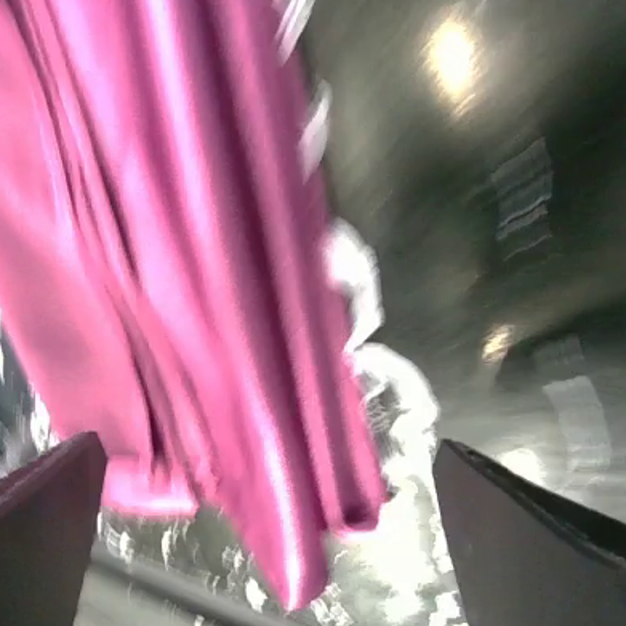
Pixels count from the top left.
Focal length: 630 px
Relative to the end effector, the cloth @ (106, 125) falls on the left.
